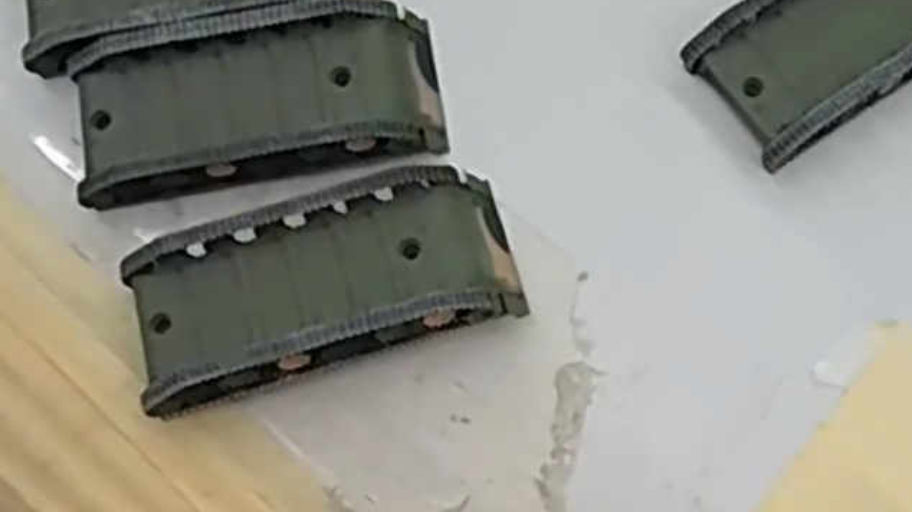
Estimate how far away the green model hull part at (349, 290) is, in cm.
28.7
